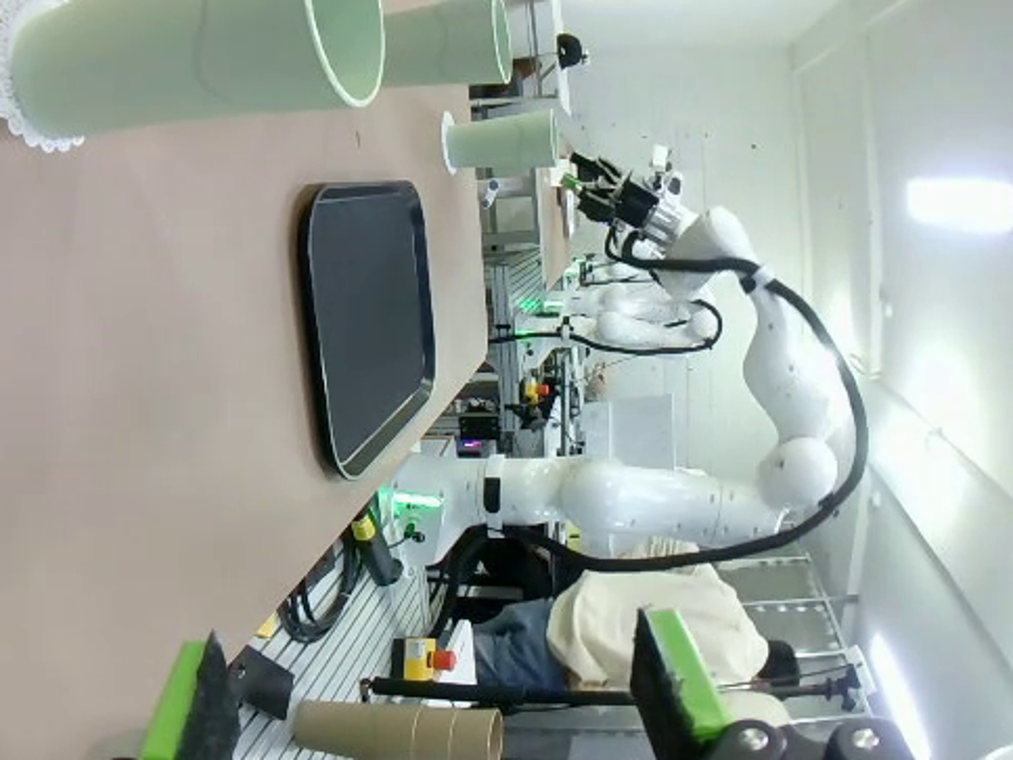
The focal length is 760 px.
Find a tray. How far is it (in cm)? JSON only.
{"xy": [369, 325], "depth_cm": 70.9}
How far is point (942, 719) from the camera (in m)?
2.70
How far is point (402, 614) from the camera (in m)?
1.28
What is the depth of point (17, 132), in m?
0.29
